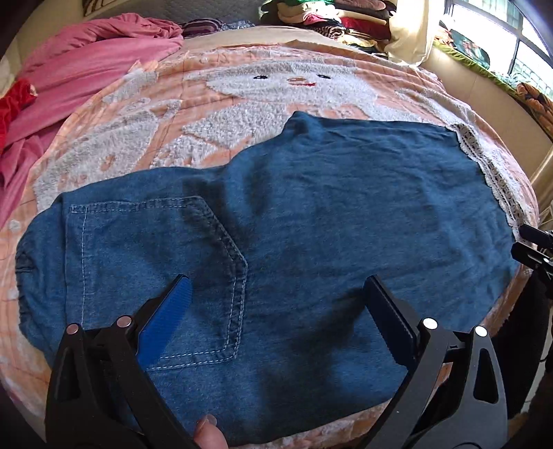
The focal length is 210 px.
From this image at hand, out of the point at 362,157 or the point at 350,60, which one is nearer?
the point at 362,157

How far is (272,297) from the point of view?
0.105m

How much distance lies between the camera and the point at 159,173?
131 millimetres

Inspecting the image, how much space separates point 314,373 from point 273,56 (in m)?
0.563

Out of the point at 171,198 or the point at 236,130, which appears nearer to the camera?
the point at 171,198

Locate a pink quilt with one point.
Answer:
[86, 62]

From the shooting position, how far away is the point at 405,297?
10.8 cm

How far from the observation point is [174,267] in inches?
4.23

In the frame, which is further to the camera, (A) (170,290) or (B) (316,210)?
(B) (316,210)

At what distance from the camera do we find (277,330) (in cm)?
9.7

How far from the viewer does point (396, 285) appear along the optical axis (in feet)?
0.369

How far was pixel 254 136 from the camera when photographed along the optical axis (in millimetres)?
195

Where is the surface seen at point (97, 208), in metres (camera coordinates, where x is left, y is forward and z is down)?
(0.112, 0.099, -0.008)

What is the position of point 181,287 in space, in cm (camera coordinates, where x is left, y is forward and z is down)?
(4.6, 9.3, 3.3)

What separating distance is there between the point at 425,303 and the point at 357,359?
6.0 centimetres

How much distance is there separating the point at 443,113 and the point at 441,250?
0.319m

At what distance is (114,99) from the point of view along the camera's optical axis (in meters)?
0.311

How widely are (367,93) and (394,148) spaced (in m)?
0.192
